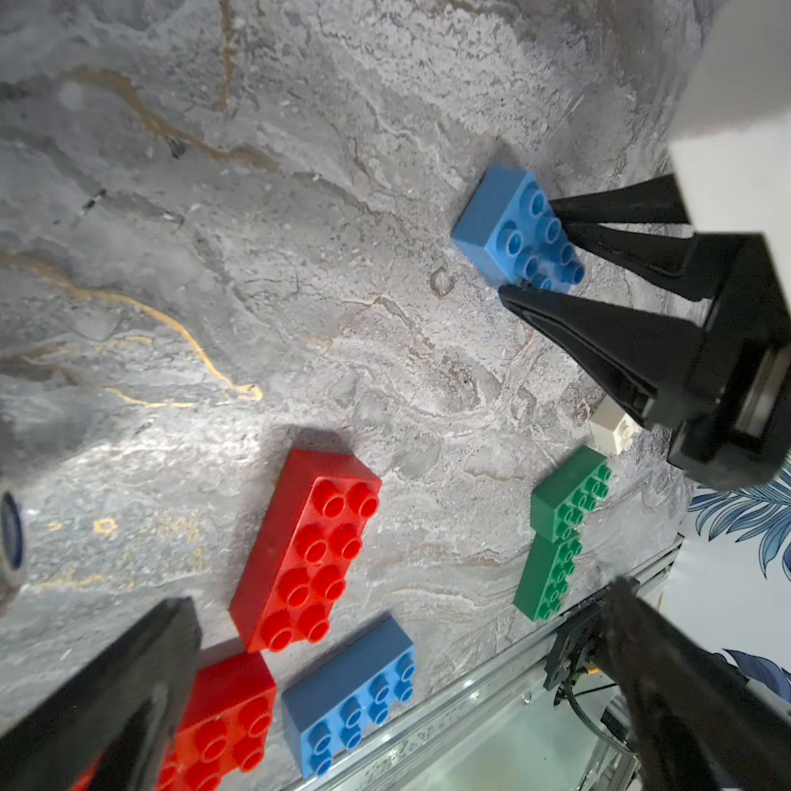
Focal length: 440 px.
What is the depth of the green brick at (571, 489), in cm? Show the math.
True span ~ 6.9 cm
Edges: (538, 534), (599, 453)
Span in the image = sqrt((599 - 538)**2 + (534 - 453)**2) = 101 px
Depth = focal length * true span / span in the image = 440 * 6.9 / 101 = 30.1 cm
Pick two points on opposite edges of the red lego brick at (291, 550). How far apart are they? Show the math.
True span ~ 3.5 cm
Edges: (257, 537), (346, 571)
Span in the image = sqrt((346 - 257)**2 + (571 - 537)**2) = 95 px
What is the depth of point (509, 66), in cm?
16.4
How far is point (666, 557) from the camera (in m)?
0.67
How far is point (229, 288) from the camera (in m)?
0.13
